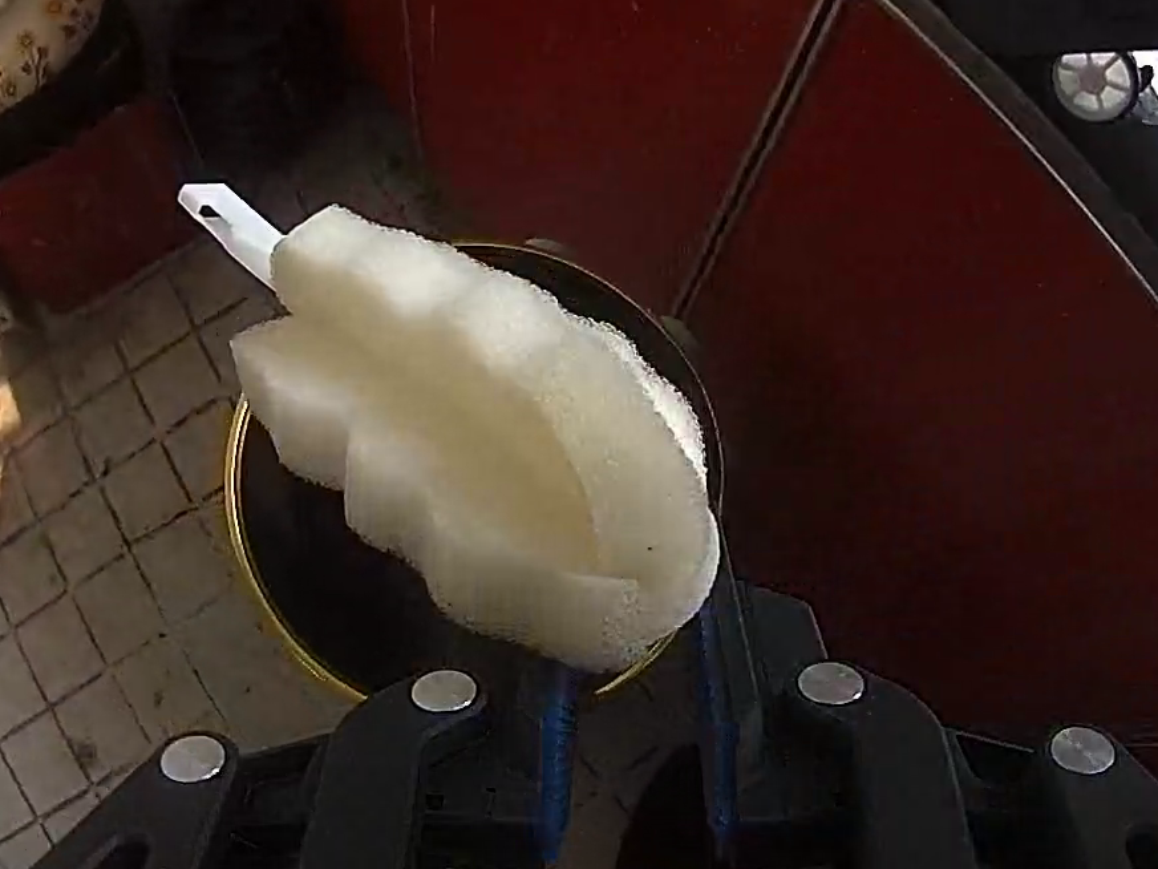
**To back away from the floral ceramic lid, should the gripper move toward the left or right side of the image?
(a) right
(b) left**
a

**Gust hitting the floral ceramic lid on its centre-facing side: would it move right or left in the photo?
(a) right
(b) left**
b

